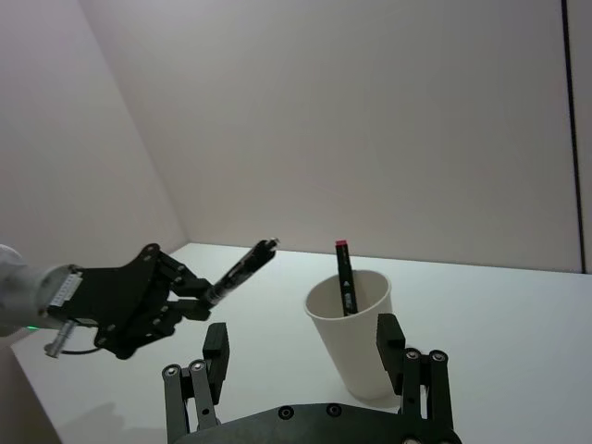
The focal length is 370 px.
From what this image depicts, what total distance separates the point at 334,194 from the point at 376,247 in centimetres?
11.6

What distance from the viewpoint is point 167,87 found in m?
0.797

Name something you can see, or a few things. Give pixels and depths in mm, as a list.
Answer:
- cup [356,342]: 344 mm

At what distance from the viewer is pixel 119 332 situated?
311mm

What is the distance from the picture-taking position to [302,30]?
20.76 inches

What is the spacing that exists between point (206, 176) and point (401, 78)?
1.742ft

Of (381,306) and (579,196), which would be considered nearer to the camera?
(381,306)

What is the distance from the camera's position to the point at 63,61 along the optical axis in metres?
0.822

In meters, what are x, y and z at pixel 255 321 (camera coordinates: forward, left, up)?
(0.548, 0.058, -0.149)

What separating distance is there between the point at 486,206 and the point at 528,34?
201 millimetres

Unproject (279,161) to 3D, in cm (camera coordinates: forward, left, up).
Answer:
(68.2, 2.7, 11.4)

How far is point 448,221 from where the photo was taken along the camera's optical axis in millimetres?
518

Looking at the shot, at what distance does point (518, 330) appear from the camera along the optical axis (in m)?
0.389

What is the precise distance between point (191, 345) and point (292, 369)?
0.187 metres

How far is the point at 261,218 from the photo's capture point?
0.800 m

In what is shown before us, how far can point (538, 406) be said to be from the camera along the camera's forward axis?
1.030ft

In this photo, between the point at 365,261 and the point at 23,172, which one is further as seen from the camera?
the point at 23,172

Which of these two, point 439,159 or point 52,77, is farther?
point 52,77
